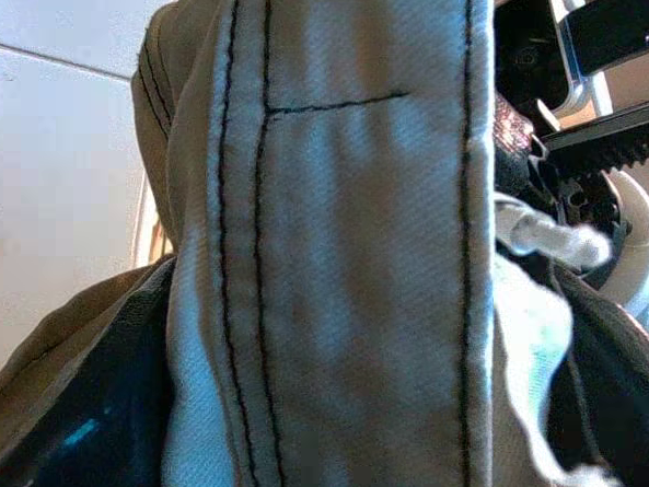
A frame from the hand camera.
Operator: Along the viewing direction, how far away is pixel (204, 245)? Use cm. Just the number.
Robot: 6.5
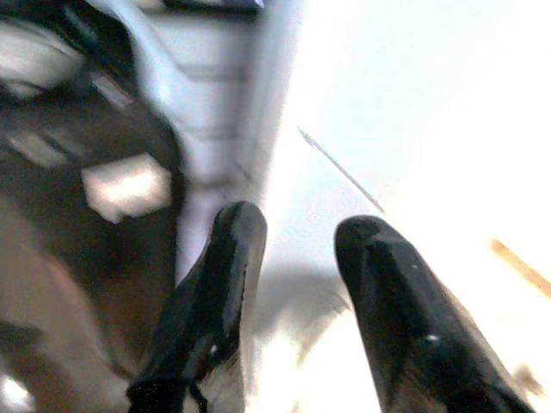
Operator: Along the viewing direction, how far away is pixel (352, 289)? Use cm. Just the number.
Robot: 8.8
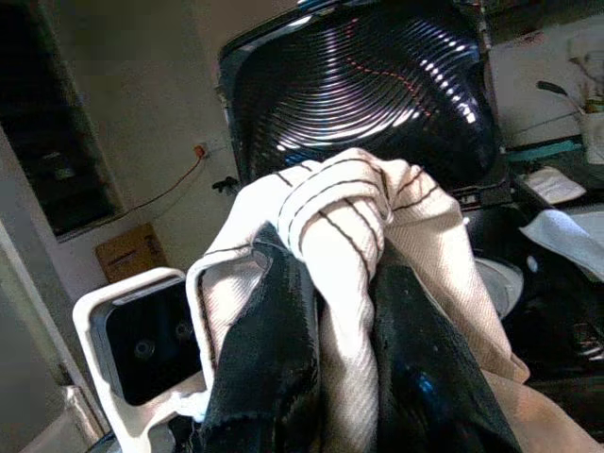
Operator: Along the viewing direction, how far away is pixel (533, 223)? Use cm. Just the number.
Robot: 53.7
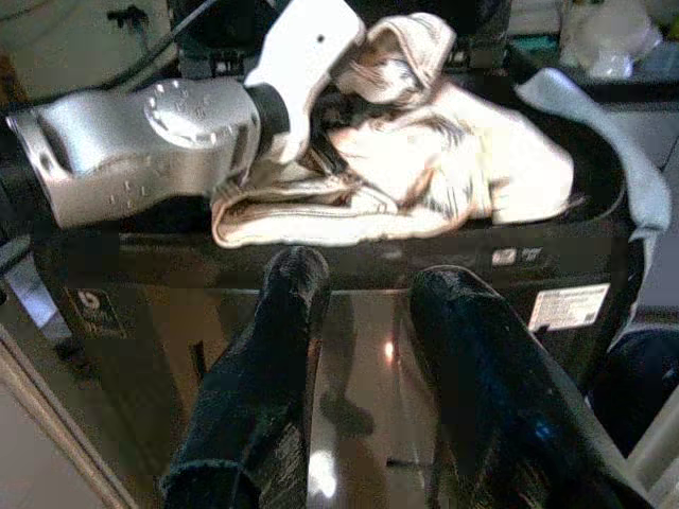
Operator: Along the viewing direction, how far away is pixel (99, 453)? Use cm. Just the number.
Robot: 53.9
